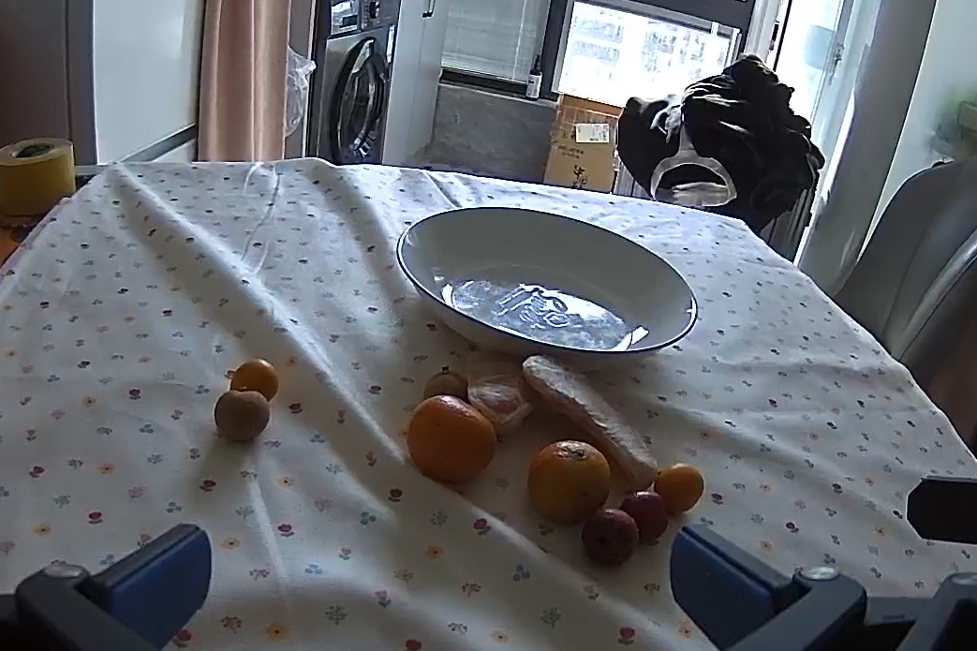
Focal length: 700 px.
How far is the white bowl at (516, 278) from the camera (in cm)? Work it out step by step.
Real span ≈ 20.5 cm
Edge pixels: (400, 263), (696, 306)
Apparent span = √((696 − 400)² + (306 − 263)²) = 299 px
Distance = focal length × real span ÷ apparent span = 700 × 20.5 ÷ 299 = 48.0 cm
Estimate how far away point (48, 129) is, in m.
0.98
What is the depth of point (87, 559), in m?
0.26
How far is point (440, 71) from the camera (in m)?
2.84
